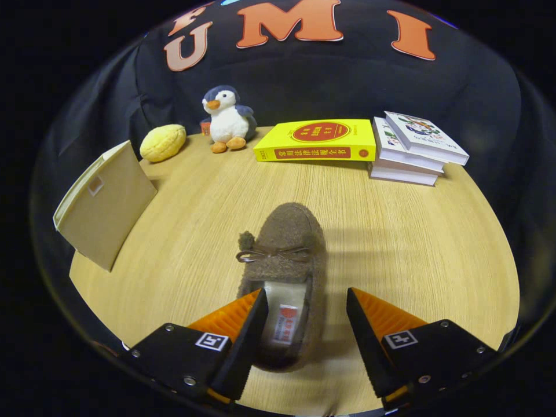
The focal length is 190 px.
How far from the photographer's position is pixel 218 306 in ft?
0.67

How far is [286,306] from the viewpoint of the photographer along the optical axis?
5.52 inches

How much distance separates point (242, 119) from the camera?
454 millimetres

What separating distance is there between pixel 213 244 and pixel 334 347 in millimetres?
233

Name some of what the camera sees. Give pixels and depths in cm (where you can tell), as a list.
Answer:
- brown fuzzy shoe (286, 255): 17.4 cm
- beige storage box (105, 202)
- plush penguin (227, 119): 44.2 cm
- wooden worktop (424, 243): 20.5 cm
- yellow book (318, 141): 35.3 cm
- yellow cushion-like toy (163, 142): 48.9 cm

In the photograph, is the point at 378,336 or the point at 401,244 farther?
the point at 401,244

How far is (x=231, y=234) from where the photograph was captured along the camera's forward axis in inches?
11.25

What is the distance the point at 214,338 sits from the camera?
67mm

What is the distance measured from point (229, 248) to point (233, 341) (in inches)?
7.93

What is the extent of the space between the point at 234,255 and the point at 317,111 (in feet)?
1.90

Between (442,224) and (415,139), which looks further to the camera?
(415,139)

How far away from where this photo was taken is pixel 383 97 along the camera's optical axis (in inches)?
16.78

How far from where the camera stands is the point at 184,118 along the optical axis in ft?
2.65

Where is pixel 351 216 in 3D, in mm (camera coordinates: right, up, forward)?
(109, -13, 268)

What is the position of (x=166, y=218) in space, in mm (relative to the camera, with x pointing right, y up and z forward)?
(-233, -19, 346)

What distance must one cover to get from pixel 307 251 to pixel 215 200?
0.797ft

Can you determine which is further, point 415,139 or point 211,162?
point 211,162

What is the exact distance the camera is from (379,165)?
1.013 feet
